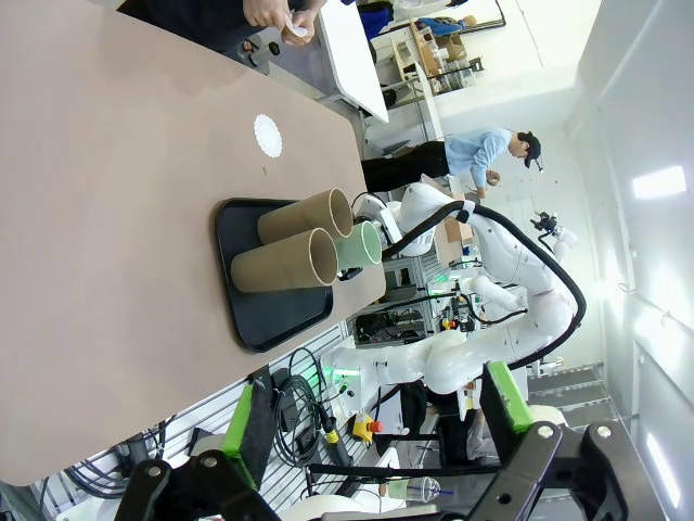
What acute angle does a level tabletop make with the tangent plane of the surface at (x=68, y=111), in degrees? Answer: 0 deg.
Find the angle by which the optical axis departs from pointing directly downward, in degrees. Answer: 66 deg.
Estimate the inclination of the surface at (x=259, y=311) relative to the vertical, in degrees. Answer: 89 deg.
